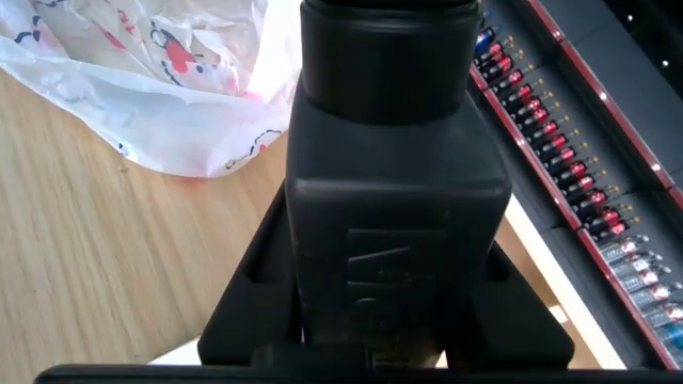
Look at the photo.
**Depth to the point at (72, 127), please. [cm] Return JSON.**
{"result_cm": 19.4}

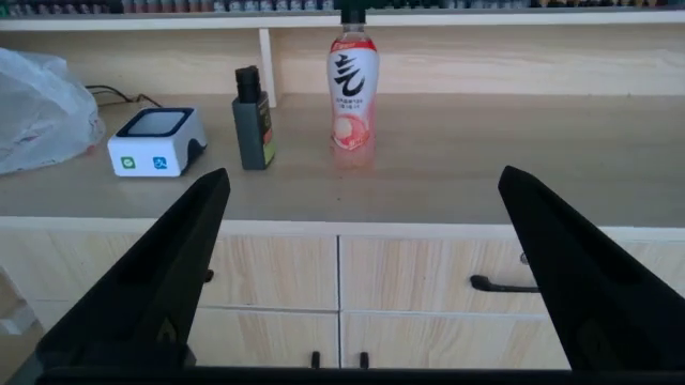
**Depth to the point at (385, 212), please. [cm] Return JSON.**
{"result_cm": 40.8}

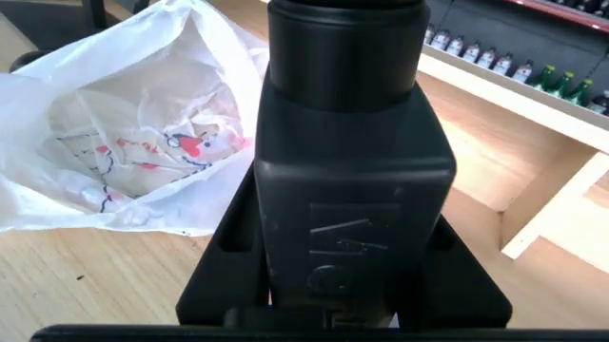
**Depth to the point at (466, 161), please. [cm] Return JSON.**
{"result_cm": 46.4}

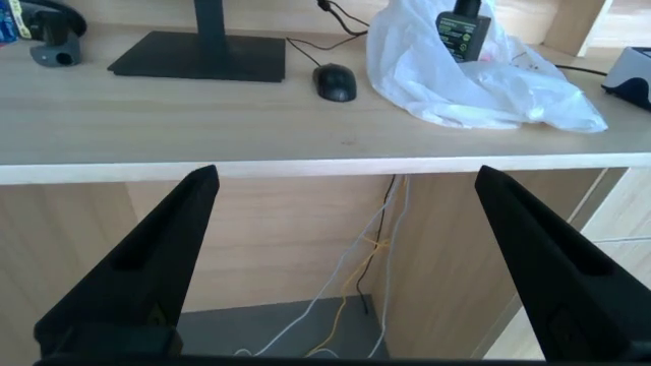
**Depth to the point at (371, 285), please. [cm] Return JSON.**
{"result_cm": 119.5}

